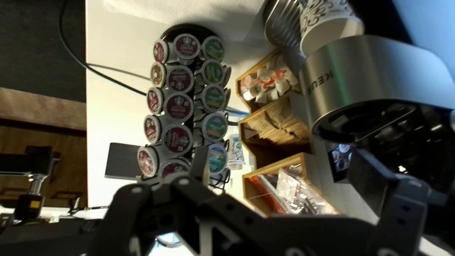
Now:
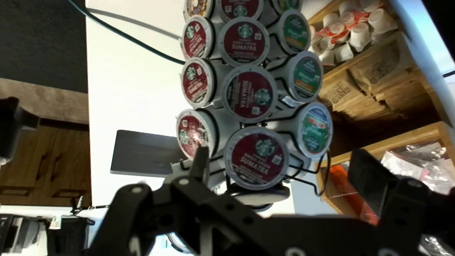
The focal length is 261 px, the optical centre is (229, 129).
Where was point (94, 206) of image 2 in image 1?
[89, 207]
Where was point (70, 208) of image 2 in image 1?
[67, 209]
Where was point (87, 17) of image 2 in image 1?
[87, 69]
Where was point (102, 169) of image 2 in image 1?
[97, 174]
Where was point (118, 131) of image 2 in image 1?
[110, 143]
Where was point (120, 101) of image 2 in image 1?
[112, 121]
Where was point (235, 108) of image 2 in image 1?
[169, 147]
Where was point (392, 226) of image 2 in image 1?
on the gripper
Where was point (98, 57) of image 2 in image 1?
[94, 91]
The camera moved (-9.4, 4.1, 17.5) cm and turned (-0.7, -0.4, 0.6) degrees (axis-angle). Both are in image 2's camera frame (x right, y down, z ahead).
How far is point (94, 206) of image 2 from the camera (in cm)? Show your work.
Same point in image 1: (89, 207)
Lens distortion: small
Corrected for the turn = (89, 207) rotated by (0.7, 0.4, -0.6) degrees = (93, 205)
Disparity in x = 93 - 94 = -1 px, too small to triangulate
Depth by eye ≈ 209.5 cm
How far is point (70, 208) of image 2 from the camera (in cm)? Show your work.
Same point in image 1: (67, 209)
Lens distortion: small
Corrected for the turn = (67, 209) rotated by (0.7, 0.4, -0.6) degrees = (71, 207)
Disparity in x = 71 - 70 = 1 px, too small to triangulate
Depth by eye ≈ 228.0 cm
